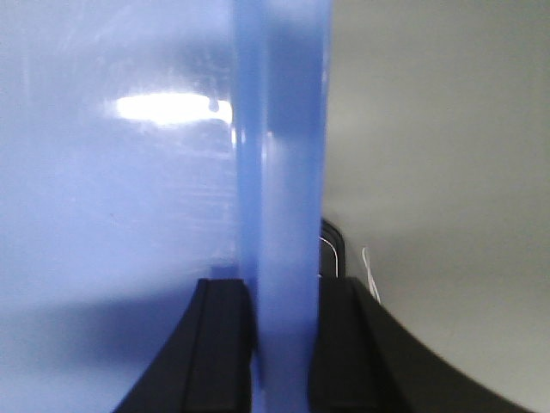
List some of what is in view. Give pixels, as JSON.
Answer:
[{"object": "thin white wire", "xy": [371, 279]}]

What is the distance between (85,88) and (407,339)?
108mm

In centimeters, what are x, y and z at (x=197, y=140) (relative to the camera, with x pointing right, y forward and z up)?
(-2.3, 12.8, 1.5)

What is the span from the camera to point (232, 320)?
9.1cm

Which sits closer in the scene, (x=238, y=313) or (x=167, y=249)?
(x=238, y=313)

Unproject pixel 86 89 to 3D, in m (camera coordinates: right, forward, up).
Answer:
(-0.055, 0.125, 0.030)

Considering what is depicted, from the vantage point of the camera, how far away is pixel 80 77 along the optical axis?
124mm

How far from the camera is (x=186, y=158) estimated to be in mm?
129

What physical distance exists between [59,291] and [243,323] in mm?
78

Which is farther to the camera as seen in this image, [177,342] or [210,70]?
[210,70]

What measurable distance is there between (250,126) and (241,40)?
0.075 feet

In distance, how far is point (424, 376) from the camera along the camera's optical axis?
0.231 feet

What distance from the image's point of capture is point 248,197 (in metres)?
0.120

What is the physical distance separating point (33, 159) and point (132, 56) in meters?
0.044

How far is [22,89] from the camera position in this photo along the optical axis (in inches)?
4.88

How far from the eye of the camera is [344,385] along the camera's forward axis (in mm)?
76

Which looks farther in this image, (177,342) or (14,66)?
(14,66)

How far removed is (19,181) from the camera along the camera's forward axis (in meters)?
0.131
